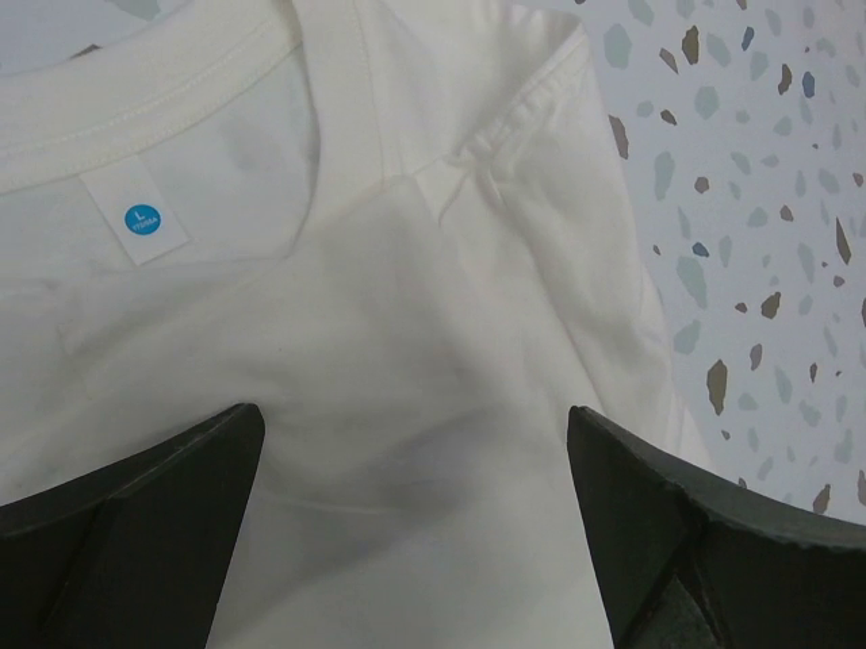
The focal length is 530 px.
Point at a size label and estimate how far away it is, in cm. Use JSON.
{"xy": [125, 192], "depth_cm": 14.0}
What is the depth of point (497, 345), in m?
0.19
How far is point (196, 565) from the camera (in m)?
0.11
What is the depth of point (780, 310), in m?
0.27
